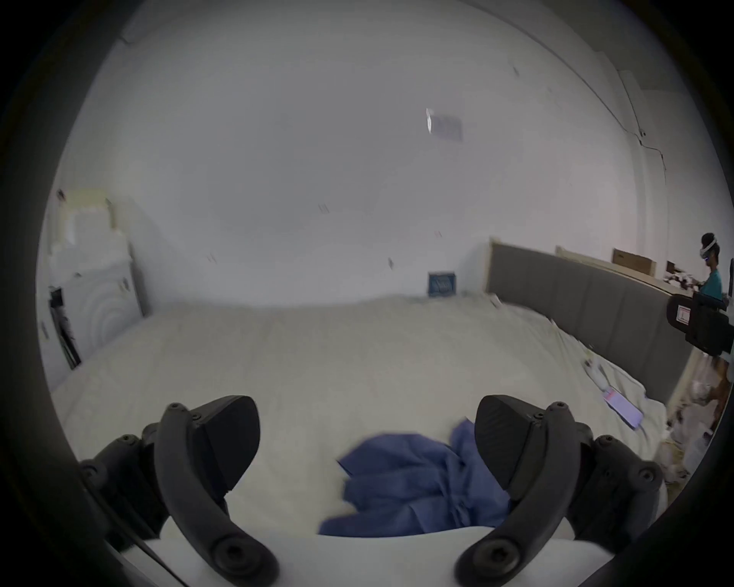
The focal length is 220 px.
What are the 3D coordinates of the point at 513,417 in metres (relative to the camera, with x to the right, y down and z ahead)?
(0.055, 0.046, 0.060)

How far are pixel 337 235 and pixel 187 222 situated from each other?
86.2 cm

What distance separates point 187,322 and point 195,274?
1.087 feet

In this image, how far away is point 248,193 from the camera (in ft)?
2.975

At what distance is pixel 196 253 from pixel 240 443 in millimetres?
1285

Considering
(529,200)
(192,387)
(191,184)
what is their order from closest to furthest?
1. (192,387)
2. (191,184)
3. (529,200)

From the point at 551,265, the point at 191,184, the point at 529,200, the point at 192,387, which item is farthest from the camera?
the point at 529,200

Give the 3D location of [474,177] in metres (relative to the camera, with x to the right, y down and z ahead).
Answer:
(0.622, -0.677, 1.042)

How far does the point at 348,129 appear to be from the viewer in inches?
34.65

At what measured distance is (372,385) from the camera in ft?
1.649

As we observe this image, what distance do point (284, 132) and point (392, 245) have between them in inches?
32.37

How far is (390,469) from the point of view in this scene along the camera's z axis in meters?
0.289

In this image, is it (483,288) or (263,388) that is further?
(483,288)

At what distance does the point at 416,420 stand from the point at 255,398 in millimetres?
368

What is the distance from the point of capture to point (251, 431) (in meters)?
0.076

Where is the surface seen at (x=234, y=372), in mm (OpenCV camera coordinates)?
(-376, 220, 514)

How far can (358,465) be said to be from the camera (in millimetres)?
296

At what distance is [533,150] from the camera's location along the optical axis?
101.2 cm

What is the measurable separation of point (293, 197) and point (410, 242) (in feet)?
2.112

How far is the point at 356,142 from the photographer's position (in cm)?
91.0

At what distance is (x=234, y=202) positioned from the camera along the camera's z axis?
0.906 meters

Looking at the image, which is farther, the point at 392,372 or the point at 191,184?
the point at 191,184
